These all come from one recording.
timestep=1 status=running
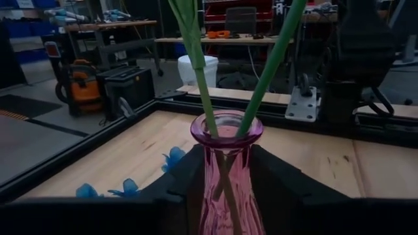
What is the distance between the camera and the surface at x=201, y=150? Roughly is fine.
0.1 m
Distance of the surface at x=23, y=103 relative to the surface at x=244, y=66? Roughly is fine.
3.2 m
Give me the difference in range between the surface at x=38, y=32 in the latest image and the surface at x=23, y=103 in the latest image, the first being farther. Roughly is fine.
1.1 m
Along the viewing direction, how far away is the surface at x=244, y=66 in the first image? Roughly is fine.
2.9 m
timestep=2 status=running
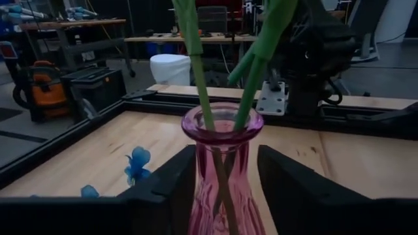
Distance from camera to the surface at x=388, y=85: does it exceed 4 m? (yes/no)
no
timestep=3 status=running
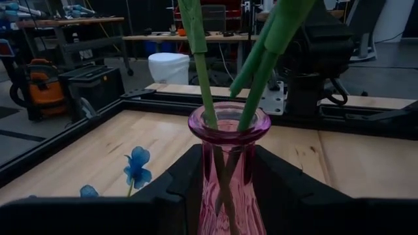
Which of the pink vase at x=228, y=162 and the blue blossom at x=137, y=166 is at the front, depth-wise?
the pink vase
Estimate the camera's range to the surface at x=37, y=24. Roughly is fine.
2.7 m
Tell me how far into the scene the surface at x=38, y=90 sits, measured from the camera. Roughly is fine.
2.1 m
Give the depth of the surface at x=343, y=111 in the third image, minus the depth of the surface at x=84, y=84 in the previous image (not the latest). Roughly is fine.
-1.5 m
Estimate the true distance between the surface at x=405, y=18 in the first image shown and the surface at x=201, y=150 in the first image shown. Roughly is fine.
2.7 m
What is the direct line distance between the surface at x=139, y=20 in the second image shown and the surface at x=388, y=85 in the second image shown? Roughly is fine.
3.9 m
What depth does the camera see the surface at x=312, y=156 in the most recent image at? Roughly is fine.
0.3 m
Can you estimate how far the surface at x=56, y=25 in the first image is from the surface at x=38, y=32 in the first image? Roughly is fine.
1.6 m
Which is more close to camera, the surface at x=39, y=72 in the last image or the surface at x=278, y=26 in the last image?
the surface at x=278, y=26 in the last image
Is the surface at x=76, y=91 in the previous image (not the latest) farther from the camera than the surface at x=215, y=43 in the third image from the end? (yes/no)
no
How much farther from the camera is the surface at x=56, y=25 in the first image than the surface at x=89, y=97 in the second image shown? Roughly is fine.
1.1 m
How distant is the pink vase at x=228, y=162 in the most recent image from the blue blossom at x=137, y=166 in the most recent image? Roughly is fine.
0.1 m
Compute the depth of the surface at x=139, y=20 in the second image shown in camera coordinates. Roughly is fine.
3.7 m
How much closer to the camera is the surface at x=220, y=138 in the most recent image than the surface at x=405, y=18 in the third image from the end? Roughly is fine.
1.9 m
